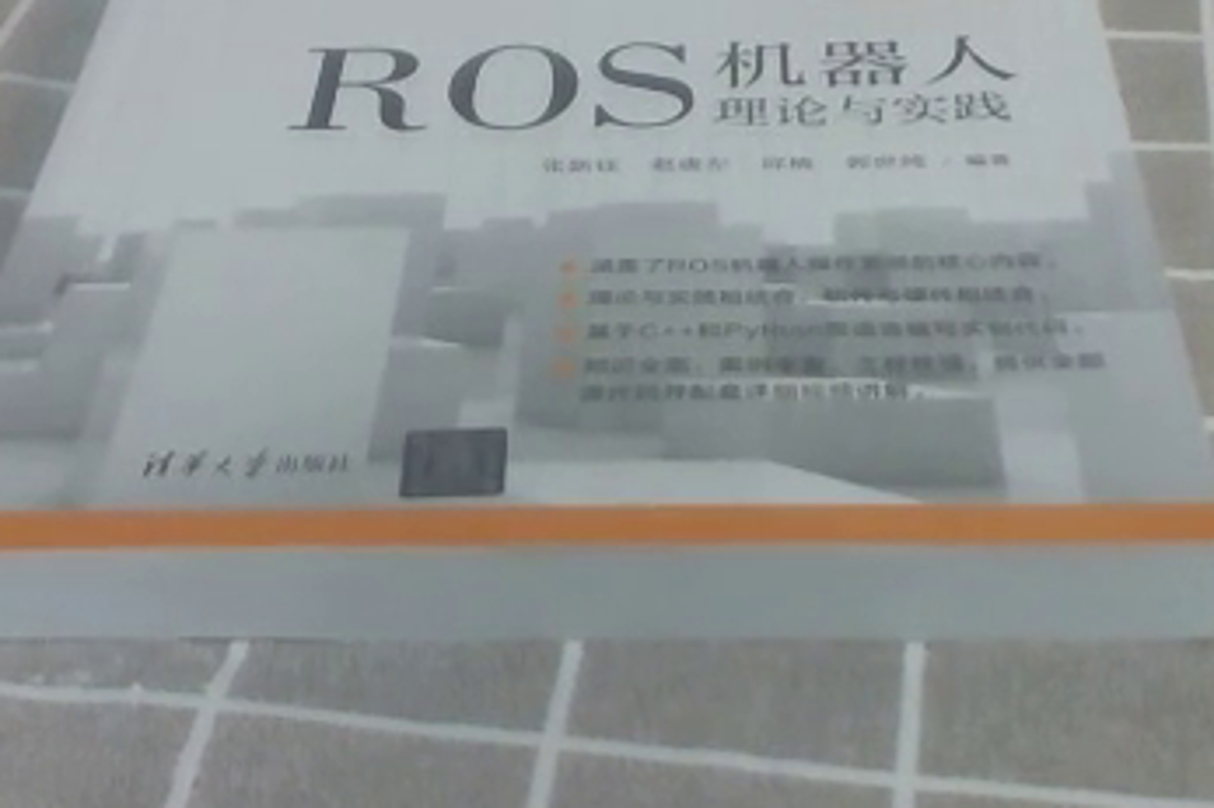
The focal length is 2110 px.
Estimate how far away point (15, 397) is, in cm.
32.1
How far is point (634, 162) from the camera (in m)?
0.359
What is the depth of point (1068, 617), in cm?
29.5
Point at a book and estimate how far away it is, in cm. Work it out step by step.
Position in the image: (544, 169)
Opposite edges: (33, 192), (1138, 192)
Apparent span = 1138 − 33 = 1105 px
Physical span ≈ 18.5 cm
Depth = focal length × physical span / apparent span = 2110 × 18.5 / 1105 = 35.3 cm
